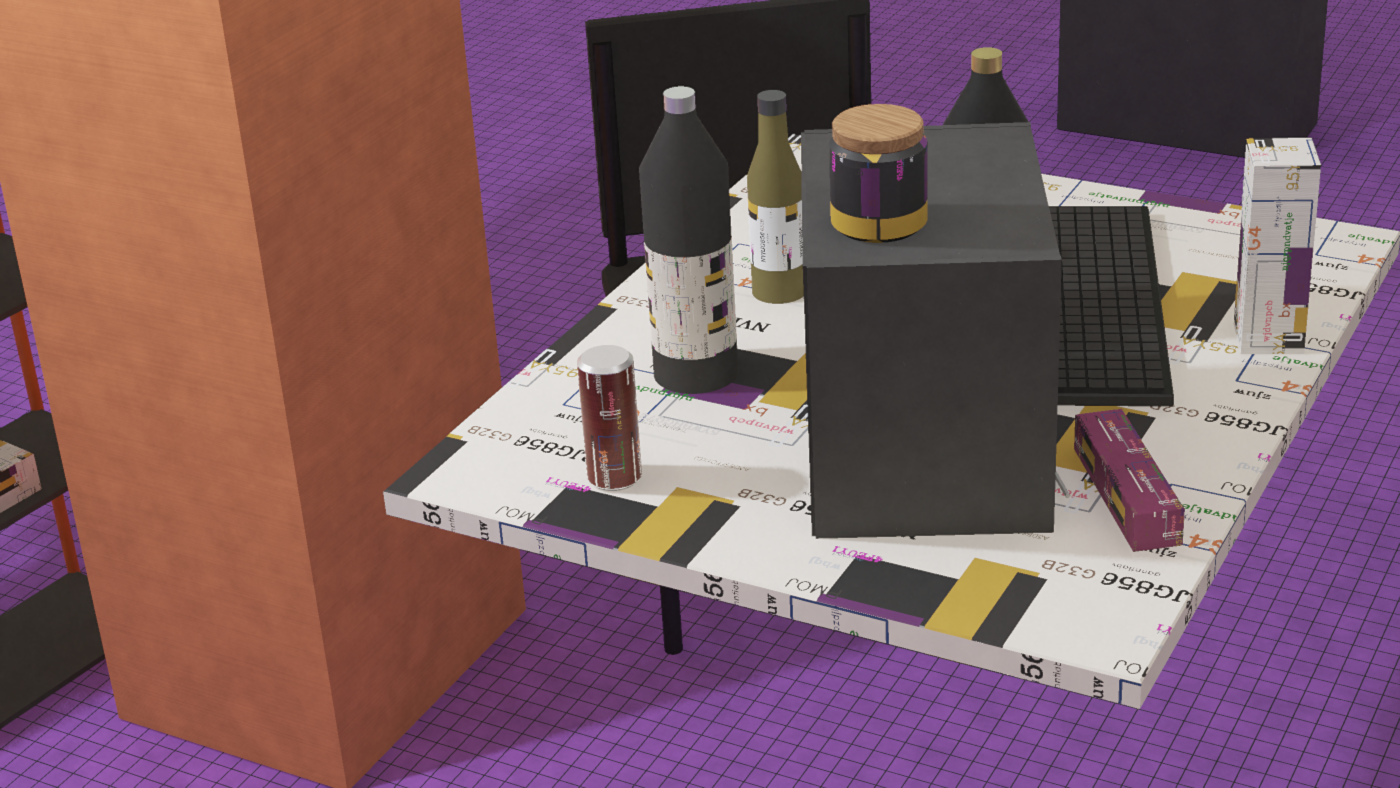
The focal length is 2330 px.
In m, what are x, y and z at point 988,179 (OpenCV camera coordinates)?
(0.263, -0.196, 2.122)

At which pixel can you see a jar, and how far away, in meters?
(878, 173), 1.982 meters

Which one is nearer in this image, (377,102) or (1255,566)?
(377,102)

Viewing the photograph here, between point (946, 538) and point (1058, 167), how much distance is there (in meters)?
2.881

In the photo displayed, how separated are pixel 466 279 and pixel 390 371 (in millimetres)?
201

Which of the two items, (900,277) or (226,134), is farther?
(226,134)

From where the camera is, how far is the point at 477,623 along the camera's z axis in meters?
3.449

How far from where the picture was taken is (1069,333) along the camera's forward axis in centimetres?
240.3

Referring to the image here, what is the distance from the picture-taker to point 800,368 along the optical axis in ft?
7.874

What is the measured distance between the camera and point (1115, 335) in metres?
2.391

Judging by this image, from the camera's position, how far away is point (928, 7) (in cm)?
572.9

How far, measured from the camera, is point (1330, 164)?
15.823ft

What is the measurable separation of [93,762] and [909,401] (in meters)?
1.718

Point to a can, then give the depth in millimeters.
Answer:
(609, 417), 2168 millimeters

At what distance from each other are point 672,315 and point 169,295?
867 mm

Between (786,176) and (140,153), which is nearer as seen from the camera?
(786,176)

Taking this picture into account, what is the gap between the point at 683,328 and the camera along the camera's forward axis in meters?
2.329

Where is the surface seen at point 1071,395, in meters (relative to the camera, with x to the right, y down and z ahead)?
(0.367, 0.001, 2.299)

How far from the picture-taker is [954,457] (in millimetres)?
2076
